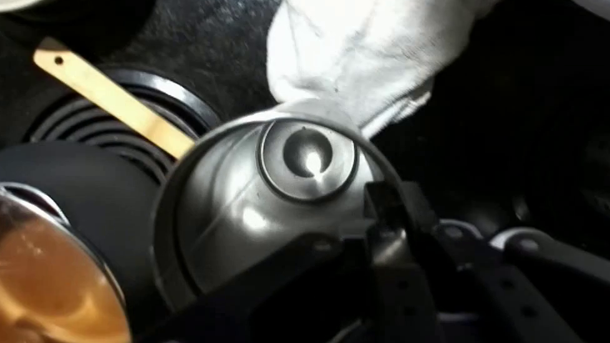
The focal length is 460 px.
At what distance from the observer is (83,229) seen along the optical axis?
0.931 ft

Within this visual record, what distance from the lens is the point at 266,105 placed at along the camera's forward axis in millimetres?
401

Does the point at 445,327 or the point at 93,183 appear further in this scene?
the point at 93,183

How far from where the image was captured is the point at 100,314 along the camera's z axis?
16.79 inches

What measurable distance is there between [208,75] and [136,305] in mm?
198

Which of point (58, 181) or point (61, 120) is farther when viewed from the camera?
point (61, 120)

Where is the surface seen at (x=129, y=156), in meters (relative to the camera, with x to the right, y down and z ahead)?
(-0.153, -0.014, 0.401)

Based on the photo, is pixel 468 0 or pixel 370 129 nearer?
pixel 468 0

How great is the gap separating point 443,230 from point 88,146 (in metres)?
0.326

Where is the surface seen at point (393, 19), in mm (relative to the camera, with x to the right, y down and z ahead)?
(62, -107, 319)

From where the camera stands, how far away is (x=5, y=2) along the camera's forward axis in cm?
31.2

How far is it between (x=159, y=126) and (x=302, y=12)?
154 mm

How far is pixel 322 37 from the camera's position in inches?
13.15

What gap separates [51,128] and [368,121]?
0.914 feet

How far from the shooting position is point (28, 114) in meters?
0.404

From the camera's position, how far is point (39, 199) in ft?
0.915

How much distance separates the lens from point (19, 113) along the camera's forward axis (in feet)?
1.329
